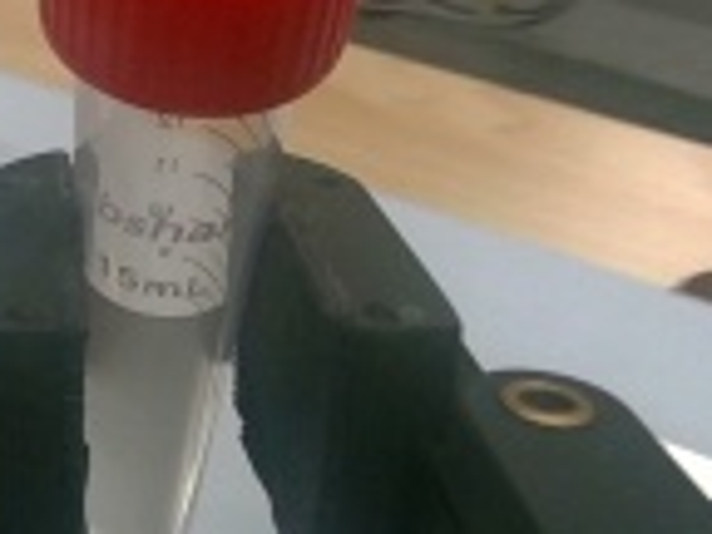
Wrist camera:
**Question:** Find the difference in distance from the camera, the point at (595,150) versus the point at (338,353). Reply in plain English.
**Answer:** Compared with the point at (338,353), the point at (595,150) is farther from the lens by 35.7 cm.

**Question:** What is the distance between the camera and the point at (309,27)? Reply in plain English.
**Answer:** The z-distance from the camera to the point at (309,27) is 6.4 cm.

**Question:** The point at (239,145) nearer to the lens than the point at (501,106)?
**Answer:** yes

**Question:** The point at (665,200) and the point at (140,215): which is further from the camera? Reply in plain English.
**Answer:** Given the point at (665,200) and the point at (140,215), the farther one from the lens is the point at (665,200).

